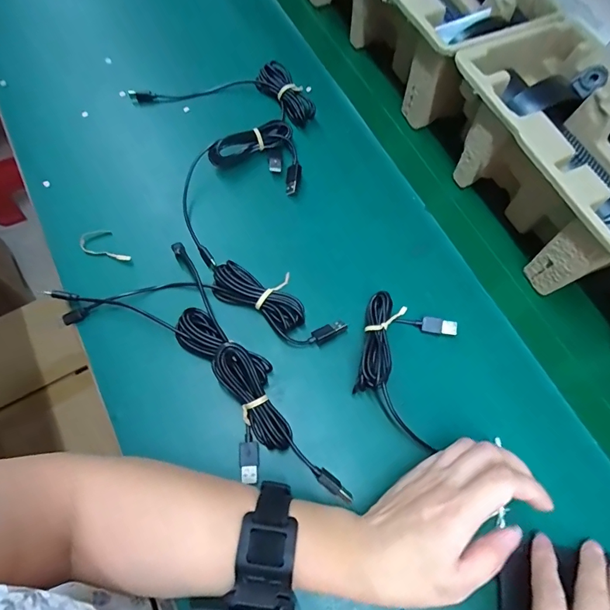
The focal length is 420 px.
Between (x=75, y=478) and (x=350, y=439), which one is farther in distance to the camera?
(x=350, y=439)

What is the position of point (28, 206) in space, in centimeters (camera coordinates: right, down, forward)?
(-80.5, -28.7, 121.3)

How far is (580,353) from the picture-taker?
43.1cm

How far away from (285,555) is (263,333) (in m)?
0.17

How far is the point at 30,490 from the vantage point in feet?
0.78

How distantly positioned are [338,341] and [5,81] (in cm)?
48.1

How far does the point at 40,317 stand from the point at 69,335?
0.08m

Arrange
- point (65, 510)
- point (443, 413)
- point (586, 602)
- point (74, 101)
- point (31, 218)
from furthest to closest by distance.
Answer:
point (31, 218)
point (74, 101)
point (443, 413)
point (586, 602)
point (65, 510)

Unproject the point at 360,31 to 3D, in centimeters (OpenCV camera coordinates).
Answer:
(6.7, -33.0, 50.2)

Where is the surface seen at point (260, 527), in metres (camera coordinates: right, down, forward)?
(-0.027, 0.138, 0.257)

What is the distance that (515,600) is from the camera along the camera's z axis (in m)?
0.30

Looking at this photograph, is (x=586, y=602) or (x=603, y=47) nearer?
(x=586, y=602)

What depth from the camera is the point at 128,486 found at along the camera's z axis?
26.6cm

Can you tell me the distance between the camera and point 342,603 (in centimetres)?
29.6

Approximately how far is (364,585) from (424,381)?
16.5cm

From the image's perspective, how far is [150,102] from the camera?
46.7cm

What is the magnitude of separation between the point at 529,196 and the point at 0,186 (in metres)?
1.31

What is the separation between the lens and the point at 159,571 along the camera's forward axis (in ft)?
0.84

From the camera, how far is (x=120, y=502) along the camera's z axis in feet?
0.84

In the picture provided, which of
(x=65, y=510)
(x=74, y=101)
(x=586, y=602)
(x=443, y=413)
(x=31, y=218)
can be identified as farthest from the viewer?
(x=31, y=218)

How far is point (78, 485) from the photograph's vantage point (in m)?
0.25

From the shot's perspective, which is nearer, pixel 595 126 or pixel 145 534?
pixel 145 534

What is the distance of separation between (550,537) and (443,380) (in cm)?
13.9
